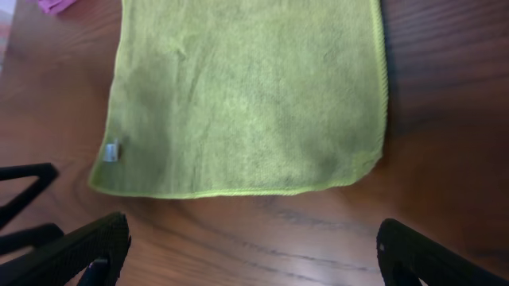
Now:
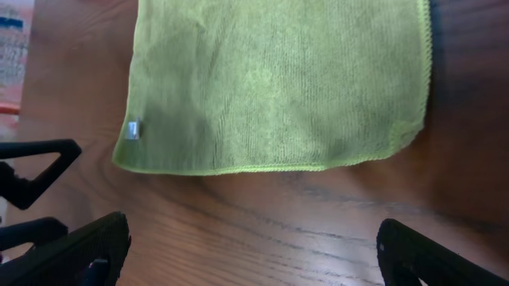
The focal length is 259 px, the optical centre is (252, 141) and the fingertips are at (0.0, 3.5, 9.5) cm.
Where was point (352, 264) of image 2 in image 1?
[324, 285]
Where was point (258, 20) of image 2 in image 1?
[236, 51]
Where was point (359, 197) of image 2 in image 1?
[329, 220]
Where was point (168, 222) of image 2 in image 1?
[144, 246]
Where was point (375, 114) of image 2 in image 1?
[342, 143]
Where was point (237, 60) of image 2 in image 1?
[216, 88]
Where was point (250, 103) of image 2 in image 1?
[228, 129]
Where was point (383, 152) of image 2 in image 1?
[348, 179]
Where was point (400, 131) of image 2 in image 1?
[361, 160]
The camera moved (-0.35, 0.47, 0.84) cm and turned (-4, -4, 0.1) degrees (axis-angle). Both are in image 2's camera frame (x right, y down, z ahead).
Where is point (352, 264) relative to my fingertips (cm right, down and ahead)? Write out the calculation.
In image 1: (324, 285)
Lens distortion: small, but there's too little parallax to triangulate reliably
Depth ≈ 13.9 cm
Right of the camera = (x - centre x) × depth / focal length = (352 - 252) × 13.9 / 259 = 5.4 cm
Down from the camera = (y - centre y) × depth / focal length = (264 - 141) × 13.9 / 259 = 6.6 cm
From the fingertips = (right, down, depth) - fingertips = (5.4, 6.6, 13.9) - (0.0, 3.5, 9.5) = (5.4, 3.1, 4.4) cm
Between the fingers? no
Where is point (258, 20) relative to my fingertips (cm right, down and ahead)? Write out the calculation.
In image 1: (236, 51)
Lens distortion: small, but there's too little parallax to triangulate reliably
Depth ≈ 19.6 cm
Right of the camera ≈ 0.4 cm
Down from the camera ≈ -9.3 cm
From the fingertips = (right, down, depth) - fingertips = (0.4, -9.3, 19.6) - (0.0, 3.5, 9.5) = (0.4, -12.8, 10.1) cm
Between the fingers? no
